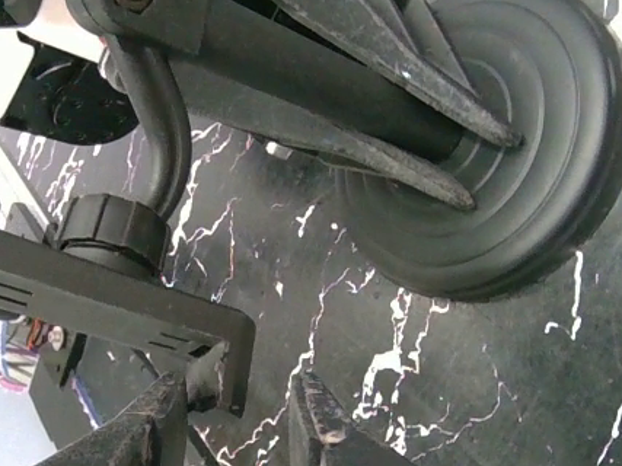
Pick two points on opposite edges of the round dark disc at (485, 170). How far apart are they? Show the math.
Actual size: about 10.5 cm
Edge pixels: (418, 291), (580, 2)
Apparent size = sqrt((580 - 418)^2 + (291 - 2)^2) = 331 px
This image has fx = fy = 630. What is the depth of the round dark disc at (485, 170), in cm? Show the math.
Depth = focal length * actual size / apparent size = 630 * 10.5 / 331 = 20.0 cm
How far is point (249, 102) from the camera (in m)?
0.193
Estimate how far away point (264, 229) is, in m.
0.318
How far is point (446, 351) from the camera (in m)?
0.234
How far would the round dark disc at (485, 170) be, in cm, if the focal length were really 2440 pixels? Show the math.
Depth = focal length * actual size / apparent size = 2440 * 10.5 / 331 = 77.4 cm
